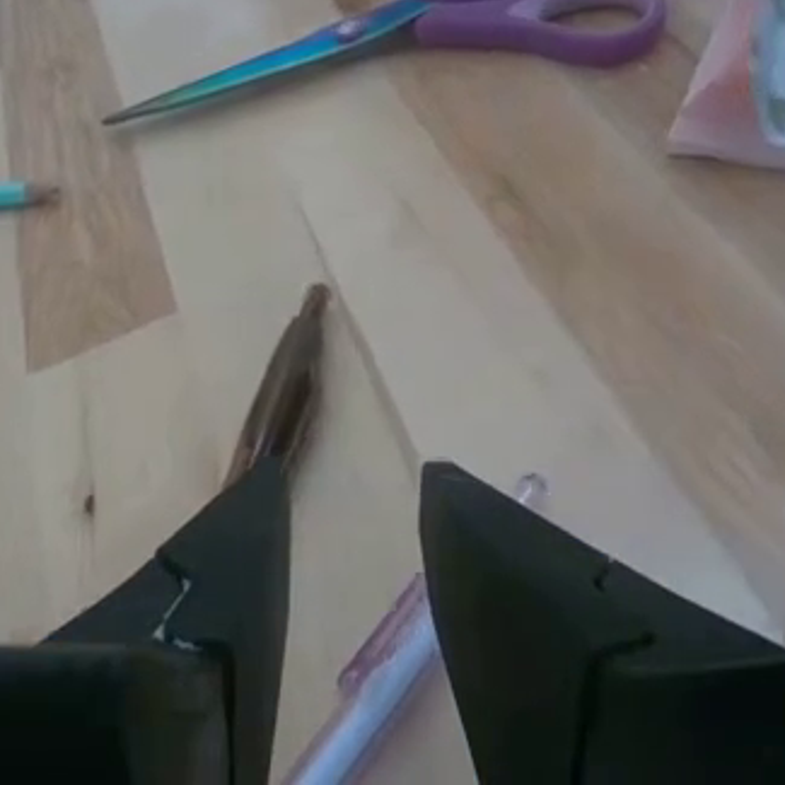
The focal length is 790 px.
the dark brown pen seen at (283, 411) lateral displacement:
left 1.1cm
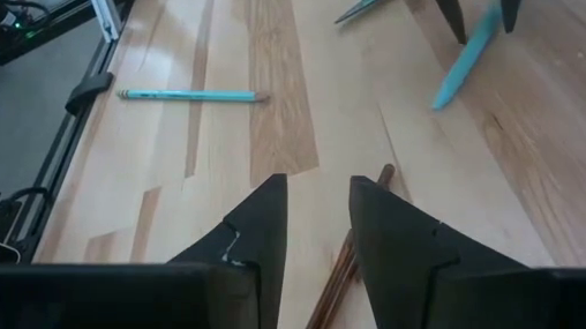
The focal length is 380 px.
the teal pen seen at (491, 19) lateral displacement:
right 12.1cm
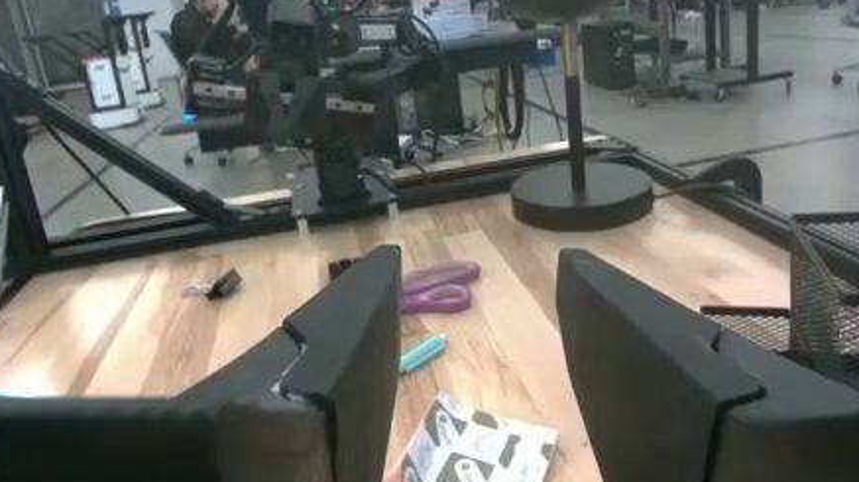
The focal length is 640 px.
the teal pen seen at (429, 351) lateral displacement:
left 0.6cm
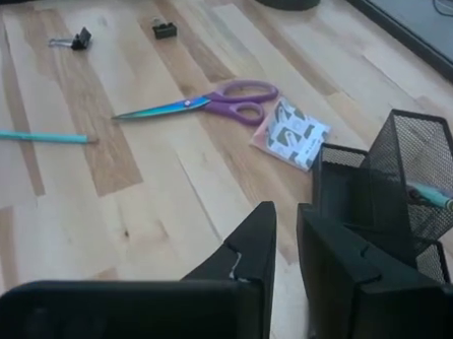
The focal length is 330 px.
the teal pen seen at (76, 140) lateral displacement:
left 20.9cm
